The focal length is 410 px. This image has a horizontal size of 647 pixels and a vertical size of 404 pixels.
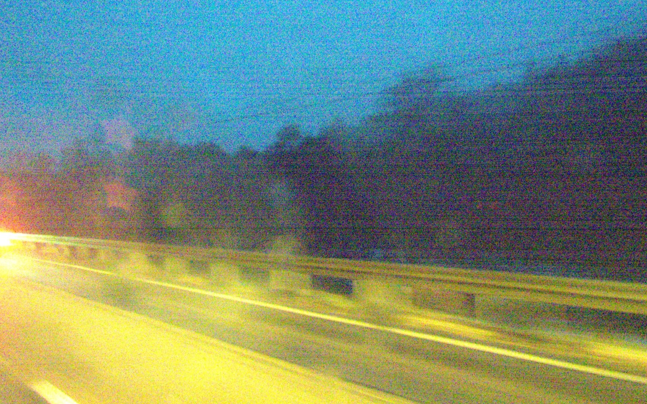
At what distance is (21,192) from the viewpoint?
77.9m

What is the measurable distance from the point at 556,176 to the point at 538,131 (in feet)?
10.5

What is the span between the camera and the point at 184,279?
32794 mm

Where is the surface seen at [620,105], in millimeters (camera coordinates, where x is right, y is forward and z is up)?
(15653, 22389, 4955)

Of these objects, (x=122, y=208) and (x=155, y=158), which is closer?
(x=122, y=208)

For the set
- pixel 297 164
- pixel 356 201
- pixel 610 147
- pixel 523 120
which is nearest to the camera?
pixel 610 147

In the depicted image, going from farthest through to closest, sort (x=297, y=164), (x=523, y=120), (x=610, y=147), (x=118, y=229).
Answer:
(x=297, y=164)
(x=118, y=229)
(x=523, y=120)
(x=610, y=147)

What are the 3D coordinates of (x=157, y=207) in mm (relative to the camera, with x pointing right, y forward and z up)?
(-17129, 41727, -597)

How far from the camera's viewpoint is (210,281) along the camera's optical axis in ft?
102

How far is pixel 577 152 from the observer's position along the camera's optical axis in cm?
2289

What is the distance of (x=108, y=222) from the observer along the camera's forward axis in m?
47.9

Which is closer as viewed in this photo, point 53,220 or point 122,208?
point 122,208

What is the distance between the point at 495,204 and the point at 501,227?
1601cm

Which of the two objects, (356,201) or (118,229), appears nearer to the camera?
(356,201)

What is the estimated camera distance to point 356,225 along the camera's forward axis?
3037cm

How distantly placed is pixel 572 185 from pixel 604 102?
5.47 m

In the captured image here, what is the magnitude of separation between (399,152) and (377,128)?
14.5 ft

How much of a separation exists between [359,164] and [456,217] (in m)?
9.06

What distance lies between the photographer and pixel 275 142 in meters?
63.3

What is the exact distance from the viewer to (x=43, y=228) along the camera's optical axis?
56.9 m

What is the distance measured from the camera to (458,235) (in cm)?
2895

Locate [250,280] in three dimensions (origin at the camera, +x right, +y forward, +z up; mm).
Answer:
(-5117, 28346, -5311)

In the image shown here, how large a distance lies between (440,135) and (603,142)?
10.1 metres
